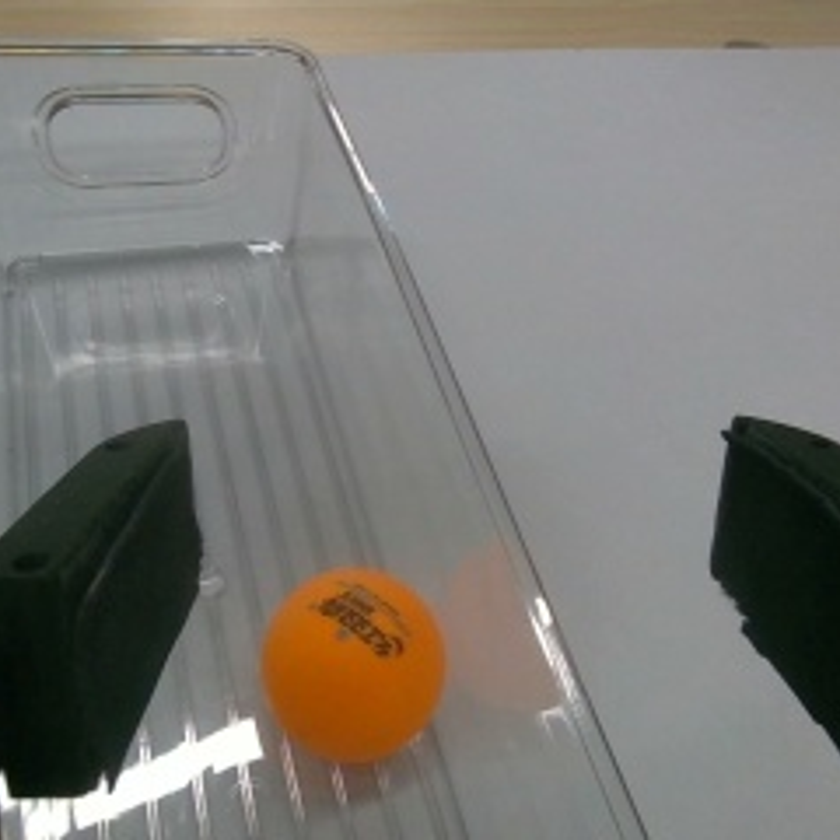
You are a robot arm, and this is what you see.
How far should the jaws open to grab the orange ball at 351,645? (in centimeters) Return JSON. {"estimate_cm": 3.7}
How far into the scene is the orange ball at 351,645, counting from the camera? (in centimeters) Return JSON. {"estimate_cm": 15.1}
